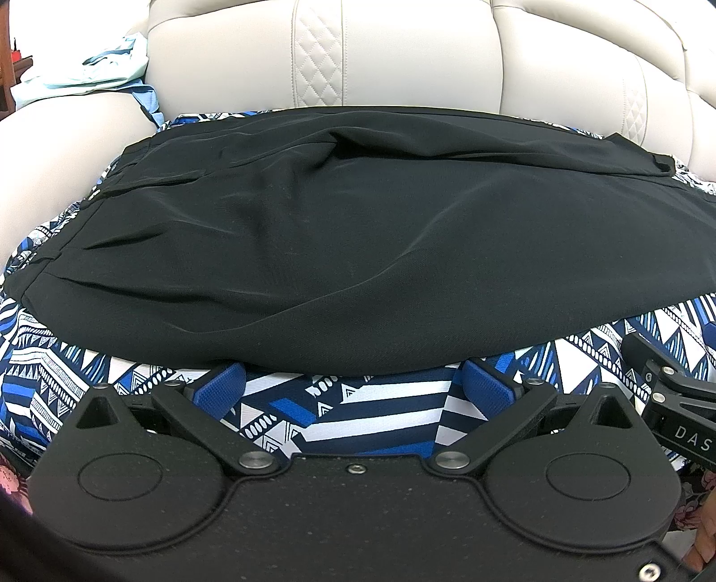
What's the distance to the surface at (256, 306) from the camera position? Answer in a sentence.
The distance from the camera to the surface at (256, 306) is 0.15 m.
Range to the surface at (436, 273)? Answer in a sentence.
In this image, the depth of the surface at (436, 273) is roughly 0.16 m.
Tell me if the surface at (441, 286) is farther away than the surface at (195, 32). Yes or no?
No
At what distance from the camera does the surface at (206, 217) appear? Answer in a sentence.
Looking through the camera, the surface at (206, 217) is about 0.19 m away.
